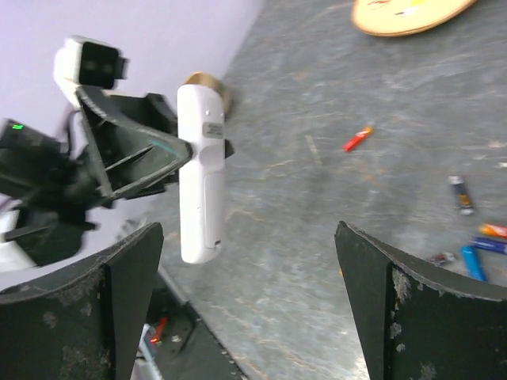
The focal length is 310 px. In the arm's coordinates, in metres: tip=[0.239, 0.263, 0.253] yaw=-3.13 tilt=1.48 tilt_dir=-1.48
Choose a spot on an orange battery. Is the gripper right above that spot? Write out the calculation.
Orange battery: at (354, 142)
Spot straight below the gripper: (408, 306)
Error right in the image ≈ -0.008 m
Error up in the image ≈ 0.209 m
Image right, in the arm's axes = (cos(yaw), sin(yaw)) = (cos(-3.13), sin(-3.13)) = (-1.000, -0.012)
Image up, in the arm's axes = (-sin(yaw), cos(yaw)) = (0.012, -1.000)
Move = error right * image right + error up * image up = -0.008 * (-1.000, -0.012) + 0.209 * (0.012, -1.000) = (0.011, -0.209) m
New position = tip + move = (0.239, 0.263) + (0.011, -0.209) = (0.250, 0.054) m
Length of the move = sqrt(0.011^2 + (-0.209)^2) = 0.209 m
Lined up (within 0.02 m)? 0.209 >= 0.02, so no
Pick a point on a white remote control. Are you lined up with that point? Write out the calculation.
White remote control: at (200, 104)
Spot straight below the gripper: (408, 306)
Error right in the image ≈ -0.043 m
Error up in the image ≈ 0.115 m
Image right, in the arm's axes = (cos(yaw), sin(yaw)) = (cos(-3.13), sin(-3.13)) = (-1.000, -0.012)
Image up, in the arm's axes = (-sin(yaw), cos(yaw)) = (0.012, -1.000)
Move = error right * image right + error up * image up = -0.043 * (-1.000, -0.012) + 0.115 * (0.012, -1.000) = (0.044, -0.114) m
New position = tip + move = (0.239, 0.263) + (0.044, -0.114) = (0.283, 0.149) m
Length of the move = sqrt(0.044^2 + (-0.114)^2) = 0.122 m
Lined up (within 0.02 m)? 0.122 >= 0.02, so no
